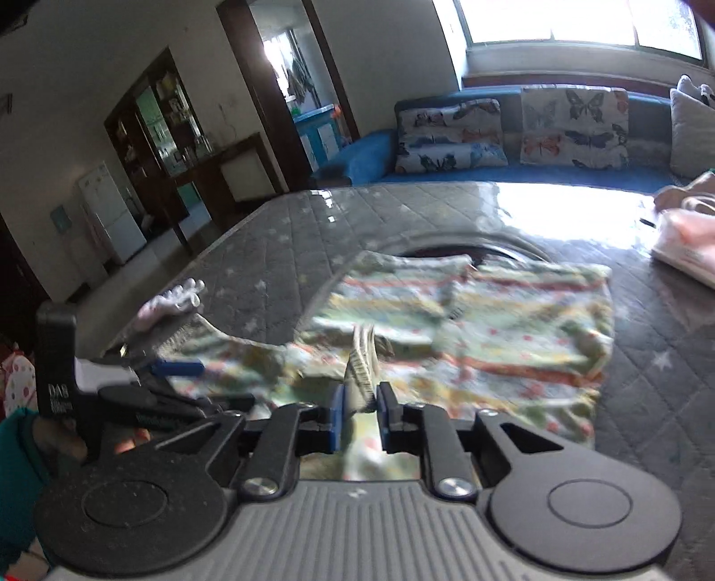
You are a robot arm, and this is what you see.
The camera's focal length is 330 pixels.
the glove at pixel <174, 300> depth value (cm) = 54.1
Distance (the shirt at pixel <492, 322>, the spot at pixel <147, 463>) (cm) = 31.9
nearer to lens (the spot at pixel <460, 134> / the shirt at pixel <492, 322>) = shirt at pixel <492, 322>
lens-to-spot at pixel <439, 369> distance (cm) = 28.7
